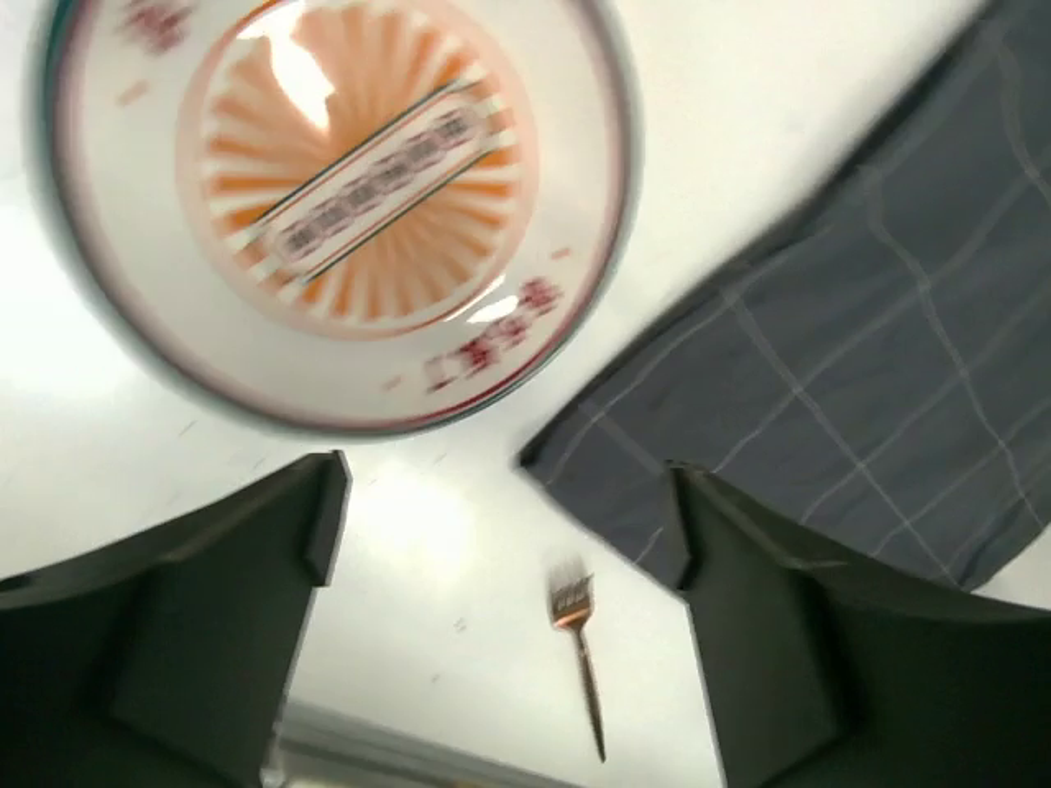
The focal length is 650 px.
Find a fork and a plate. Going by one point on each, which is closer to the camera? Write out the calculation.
Fork: pixel (567, 583), depth ≈ 38.0 cm
Plate: pixel (352, 209), depth ≈ 24.0 cm
Comparison: 24.0 < 38.0
Closer to the camera: plate
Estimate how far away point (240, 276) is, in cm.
23.8
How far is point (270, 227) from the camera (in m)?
0.23
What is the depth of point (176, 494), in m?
0.27
